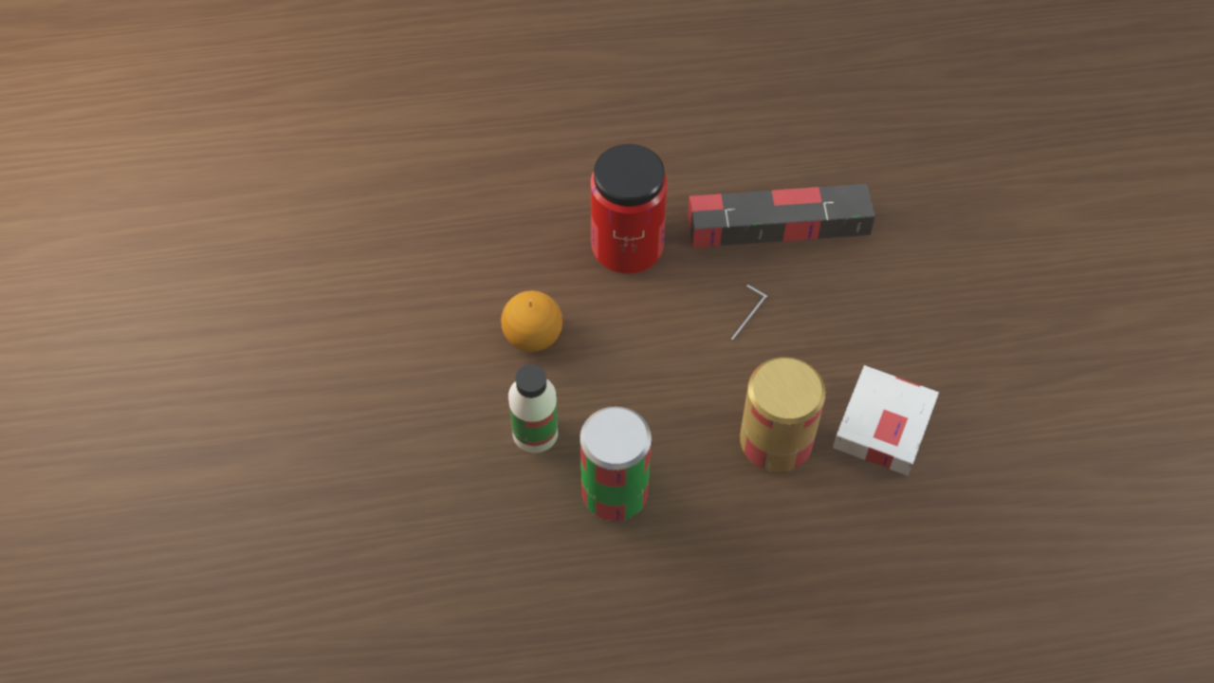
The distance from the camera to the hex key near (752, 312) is 1.63 meters.
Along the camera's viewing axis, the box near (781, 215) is 1.65 meters out.
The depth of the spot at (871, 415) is 1.54 meters.
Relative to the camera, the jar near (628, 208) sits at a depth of 1.55 meters.
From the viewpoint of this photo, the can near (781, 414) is 1.44 meters away.
